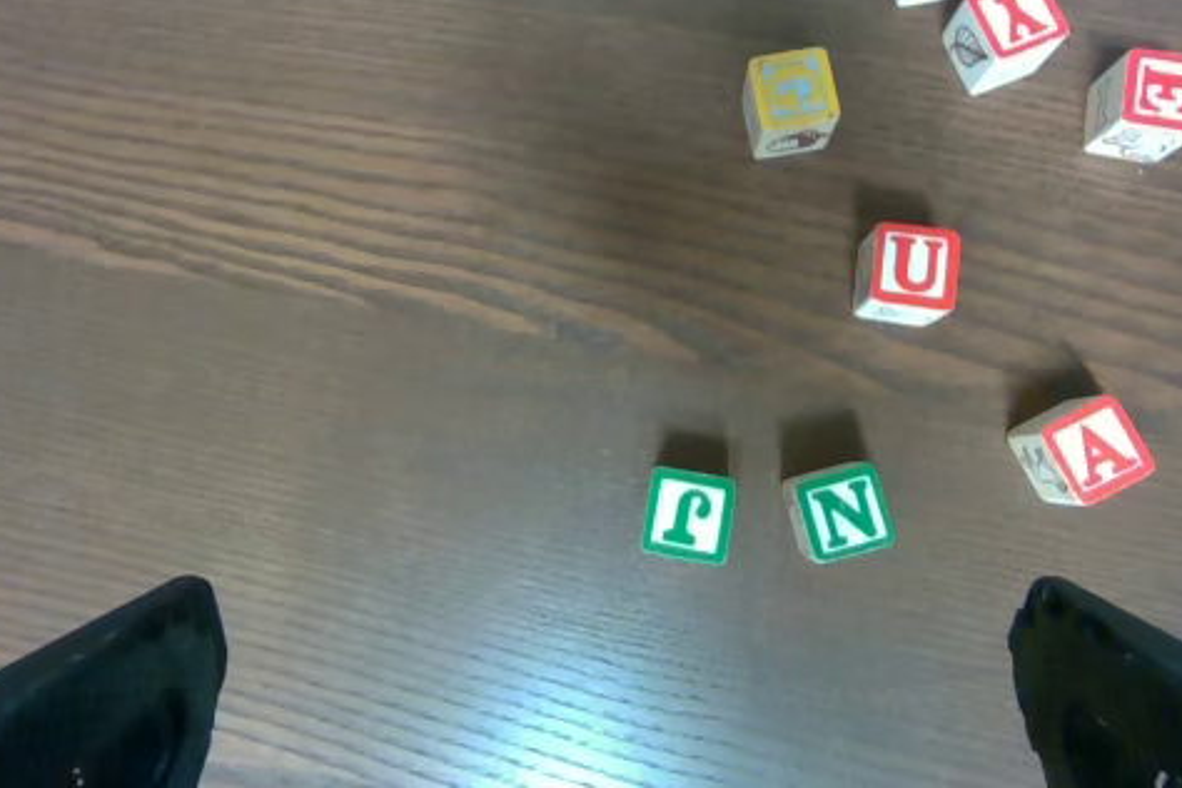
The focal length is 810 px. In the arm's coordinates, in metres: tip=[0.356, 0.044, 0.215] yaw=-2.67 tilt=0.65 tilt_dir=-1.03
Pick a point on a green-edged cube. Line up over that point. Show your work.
Green-edged cube: at (694, 497)
Where the gripper would land: (634, 539)
Gap right in the picture ≈ 0.022 m
Gap up in the picture ≈ 0.016 m
Picture right, in the arm's axes = (cos(yaw), sin(yaw)) = (cos(-2.67), sin(-2.67)) = (-0.891, -0.454)
Picture up, in the arm's axes = (-sin(yaw), cos(yaw)) = (0.454, -0.891)
Move = gap right * picture right + gap up * picture up = 0.022 * (-0.891, -0.454) + 0.016 * (0.454, -0.891) = (-0.012, -0.024) m
Target = tip + move = (0.356, 0.044) + (-0.012, -0.024) = (0.344, 0.020) m
Length of the move = sqrt((-0.012)^2 + (-0.024)^2) = 0.027 m
Lined up before moving (within 0.02 m)? 0.027 >= 0.02, so no
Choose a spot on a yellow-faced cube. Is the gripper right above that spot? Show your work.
Yellow-faced cube: at (789, 93)
Where the gripper would land: (634, 539)
Gap right in the picture ≈ 0.058 m
Gap up in the picture ≈ 0.167 m
Picture right, in the arm's axes = (cos(yaw), sin(yaw)) = (cos(-2.67), sin(-2.67)) = (-0.891, -0.454)
Picture up, in the arm's axes = (-sin(yaw), cos(yaw)) = (0.454, -0.891)
Move = gap right * picture right + gap up * picture up = 0.058 * (-0.891, -0.454) + 0.167 * (0.454, -0.891) = (0.024, -0.175) m
Target = tip + move = (0.356, 0.044) + (0.024, -0.175) = (0.380, -0.131) m
Length of the move = sqrt(0.024^2 + (-0.175)^2) = 0.177 m
Lined up (within 0.02 m)? 0.177 >= 0.02, so no
